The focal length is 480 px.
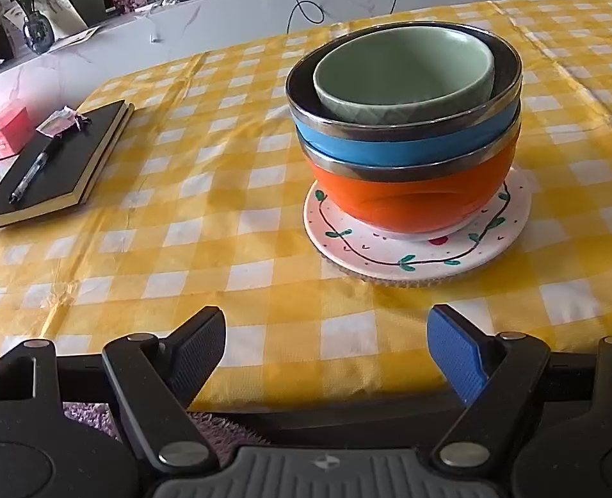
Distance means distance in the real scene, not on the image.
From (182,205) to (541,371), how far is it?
343 mm

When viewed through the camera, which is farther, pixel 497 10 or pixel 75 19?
pixel 75 19

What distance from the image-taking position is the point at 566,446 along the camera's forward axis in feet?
0.194

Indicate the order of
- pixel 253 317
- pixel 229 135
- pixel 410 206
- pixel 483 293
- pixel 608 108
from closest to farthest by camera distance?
pixel 410 206 → pixel 483 293 → pixel 253 317 → pixel 608 108 → pixel 229 135

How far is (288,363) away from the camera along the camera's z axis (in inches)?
9.99

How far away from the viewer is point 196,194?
394mm

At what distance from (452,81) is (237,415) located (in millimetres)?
224

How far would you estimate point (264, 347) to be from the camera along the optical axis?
26.5cm

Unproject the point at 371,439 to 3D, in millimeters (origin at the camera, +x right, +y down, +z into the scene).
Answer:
(32, 96, 225)

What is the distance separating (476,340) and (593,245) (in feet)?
0.675

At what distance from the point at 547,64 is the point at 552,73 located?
0.023m

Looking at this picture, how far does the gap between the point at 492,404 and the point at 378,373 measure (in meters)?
0.168

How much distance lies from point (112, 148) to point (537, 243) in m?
0.439

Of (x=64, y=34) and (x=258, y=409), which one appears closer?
(x=258, y=409)

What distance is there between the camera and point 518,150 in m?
0.341

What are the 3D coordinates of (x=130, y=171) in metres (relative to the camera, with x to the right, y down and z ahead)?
(-0.177, -0.075, 0.455)

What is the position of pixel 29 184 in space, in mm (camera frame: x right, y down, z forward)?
(-293, -61, 442)

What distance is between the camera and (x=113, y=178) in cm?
45.1

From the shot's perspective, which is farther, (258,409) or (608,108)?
(608,108)

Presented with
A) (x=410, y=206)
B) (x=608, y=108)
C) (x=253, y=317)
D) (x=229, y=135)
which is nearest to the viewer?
(x=410, y=206)

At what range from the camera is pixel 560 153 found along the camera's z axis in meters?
0.326

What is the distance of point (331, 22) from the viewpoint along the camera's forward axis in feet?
5.122

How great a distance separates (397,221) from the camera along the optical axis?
0.247 metres
